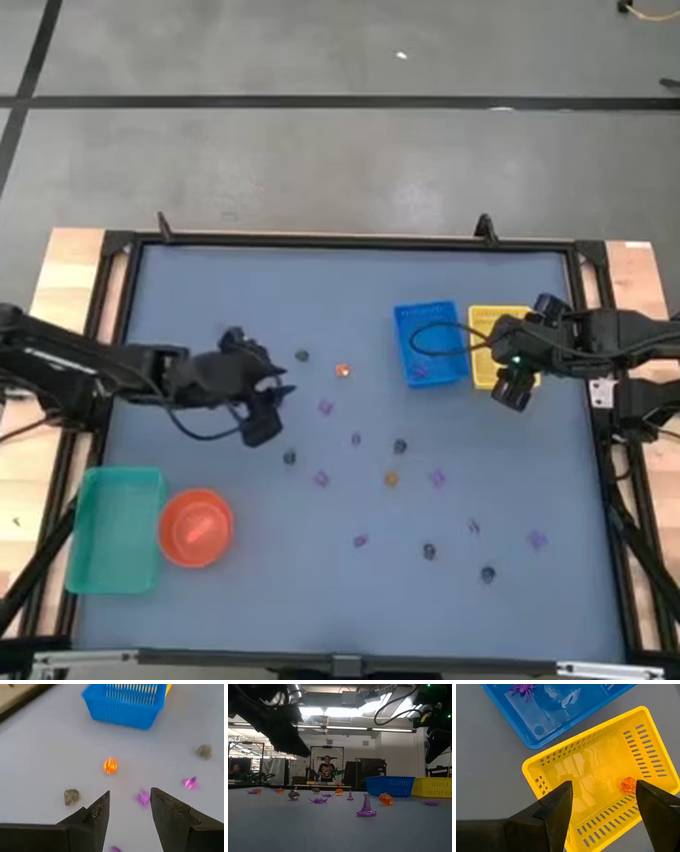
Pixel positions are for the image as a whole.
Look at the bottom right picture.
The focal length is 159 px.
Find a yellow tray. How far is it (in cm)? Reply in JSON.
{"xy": [655, 756], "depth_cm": 20.2}
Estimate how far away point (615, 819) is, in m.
0.19
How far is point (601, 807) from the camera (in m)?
0.22
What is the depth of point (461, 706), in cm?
17.8
